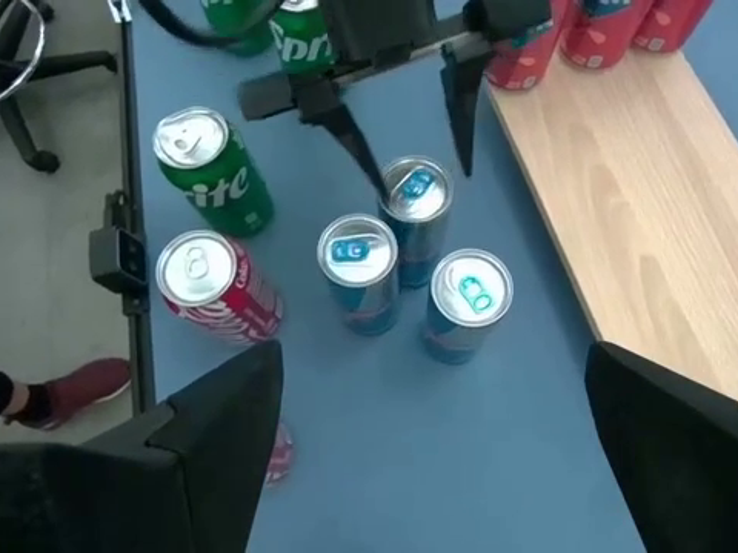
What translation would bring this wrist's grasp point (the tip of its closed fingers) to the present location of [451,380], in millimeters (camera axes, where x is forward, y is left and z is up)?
(311, -54, -69)

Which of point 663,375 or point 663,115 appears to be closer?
point 663,375

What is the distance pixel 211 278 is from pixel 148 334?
15.3cm

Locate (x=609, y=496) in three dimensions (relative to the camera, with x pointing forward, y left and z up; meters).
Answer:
(0.381, -0.191, -0.175)

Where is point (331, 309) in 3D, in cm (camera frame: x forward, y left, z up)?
(44.6, 3.3, -3.0)

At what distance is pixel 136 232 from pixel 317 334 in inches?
7.88

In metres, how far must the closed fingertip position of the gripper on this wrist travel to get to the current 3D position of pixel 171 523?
0.062

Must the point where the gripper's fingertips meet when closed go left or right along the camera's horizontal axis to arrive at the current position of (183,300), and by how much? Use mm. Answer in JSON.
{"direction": "left", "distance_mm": 136}

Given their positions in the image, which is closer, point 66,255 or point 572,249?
point 572,249

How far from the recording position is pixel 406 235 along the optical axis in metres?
0.344

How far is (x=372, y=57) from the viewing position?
267 millimetres

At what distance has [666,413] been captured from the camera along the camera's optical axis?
7.5 centimetres

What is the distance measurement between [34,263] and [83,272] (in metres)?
0.155

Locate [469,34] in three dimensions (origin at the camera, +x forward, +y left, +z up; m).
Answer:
(0.299, -0.061, 0.148)

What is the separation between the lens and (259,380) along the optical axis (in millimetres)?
89

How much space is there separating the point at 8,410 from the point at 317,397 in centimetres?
105.1

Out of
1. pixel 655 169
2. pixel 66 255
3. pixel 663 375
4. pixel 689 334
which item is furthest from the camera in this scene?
pixel 66 255

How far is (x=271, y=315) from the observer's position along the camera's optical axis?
1.347 feet

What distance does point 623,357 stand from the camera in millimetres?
91

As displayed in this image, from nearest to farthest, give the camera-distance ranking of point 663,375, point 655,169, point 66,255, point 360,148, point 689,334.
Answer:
point 663,375
point 360,148
point 689,334
point 655,169
point 66,255

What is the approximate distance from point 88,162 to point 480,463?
1589 millimetres

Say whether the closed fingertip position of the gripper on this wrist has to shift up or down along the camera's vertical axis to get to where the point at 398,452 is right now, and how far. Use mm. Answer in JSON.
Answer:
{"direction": "down", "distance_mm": 124}

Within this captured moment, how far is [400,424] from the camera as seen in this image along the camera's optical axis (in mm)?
410

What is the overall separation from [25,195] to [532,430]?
167.8 cm

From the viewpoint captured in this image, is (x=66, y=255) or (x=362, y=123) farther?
(x=66, y=255)

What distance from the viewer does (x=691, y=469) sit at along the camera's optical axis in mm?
69

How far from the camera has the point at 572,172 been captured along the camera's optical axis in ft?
1.412
